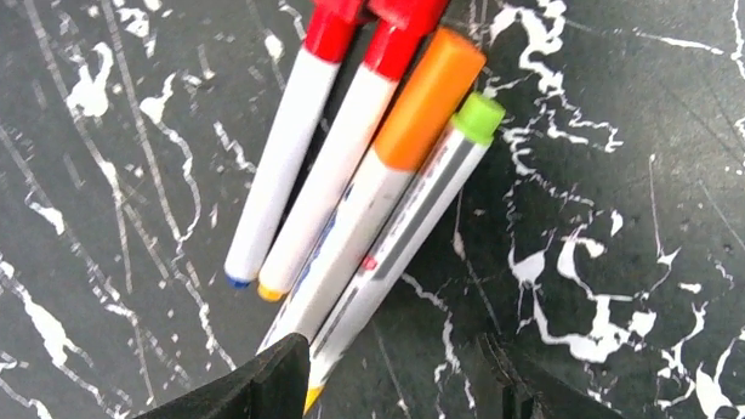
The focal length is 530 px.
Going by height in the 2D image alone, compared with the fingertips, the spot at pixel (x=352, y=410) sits lower.
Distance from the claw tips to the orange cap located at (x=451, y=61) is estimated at 7.7 cm.
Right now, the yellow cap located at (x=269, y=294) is 3.7 cm from the gripper tips.
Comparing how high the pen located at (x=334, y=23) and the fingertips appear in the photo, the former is higher.
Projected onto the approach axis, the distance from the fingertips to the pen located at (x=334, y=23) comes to 2.8 cm.
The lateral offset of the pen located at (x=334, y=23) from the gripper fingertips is 0.9 cm left.
